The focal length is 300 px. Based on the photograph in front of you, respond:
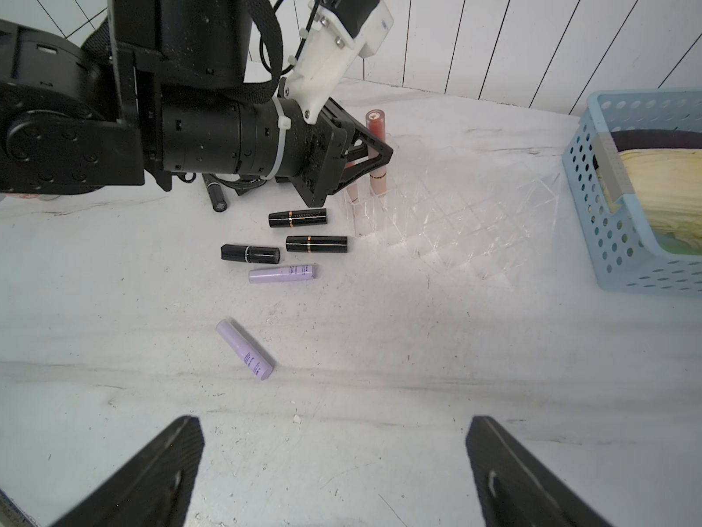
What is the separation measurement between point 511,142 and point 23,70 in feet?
1.684

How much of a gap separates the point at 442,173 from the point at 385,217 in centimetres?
11.0

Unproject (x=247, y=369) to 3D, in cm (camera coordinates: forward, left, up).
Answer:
(32.2, 11.7, -11.1)

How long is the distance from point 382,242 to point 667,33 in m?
0.412

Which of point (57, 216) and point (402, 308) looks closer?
point (402, 308)

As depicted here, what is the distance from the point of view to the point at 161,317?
358 mm

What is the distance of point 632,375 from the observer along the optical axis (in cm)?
29.8

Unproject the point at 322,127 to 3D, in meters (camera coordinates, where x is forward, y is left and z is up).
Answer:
(0.213, 0.021, 0.092)

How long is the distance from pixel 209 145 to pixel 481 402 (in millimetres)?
311

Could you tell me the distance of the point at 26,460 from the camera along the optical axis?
29.1 centimetres

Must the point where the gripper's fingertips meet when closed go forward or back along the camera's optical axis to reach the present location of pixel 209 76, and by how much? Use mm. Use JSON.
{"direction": "forward", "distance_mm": 58}

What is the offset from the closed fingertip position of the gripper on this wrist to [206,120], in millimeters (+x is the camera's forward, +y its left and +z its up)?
(74, 80, 129)

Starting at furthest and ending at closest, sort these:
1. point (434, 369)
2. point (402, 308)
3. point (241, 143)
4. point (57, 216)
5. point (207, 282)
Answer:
1. point (57, 216)
2. point (207, 282)
3. point (402, 308)
4. point (434, 369)
5. point (241, 143)

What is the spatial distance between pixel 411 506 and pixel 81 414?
1.175 ft

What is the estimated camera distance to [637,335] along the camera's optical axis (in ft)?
1.033

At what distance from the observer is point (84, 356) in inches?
13.38

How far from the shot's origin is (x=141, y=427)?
0.300m

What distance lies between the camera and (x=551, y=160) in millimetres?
429

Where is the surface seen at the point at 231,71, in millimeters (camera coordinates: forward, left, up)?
(158, 66, 98)

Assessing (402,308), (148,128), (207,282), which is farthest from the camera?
(207,282)

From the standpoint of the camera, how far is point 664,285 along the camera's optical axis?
312 millimetres

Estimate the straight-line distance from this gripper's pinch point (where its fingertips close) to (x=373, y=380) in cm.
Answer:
22.5

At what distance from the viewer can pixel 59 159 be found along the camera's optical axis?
0.138 meters

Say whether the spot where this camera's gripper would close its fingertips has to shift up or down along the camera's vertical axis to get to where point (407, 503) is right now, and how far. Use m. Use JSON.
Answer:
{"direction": "down", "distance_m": 0.144}

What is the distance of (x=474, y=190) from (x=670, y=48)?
27.2 centimetres

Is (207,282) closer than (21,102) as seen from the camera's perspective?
No
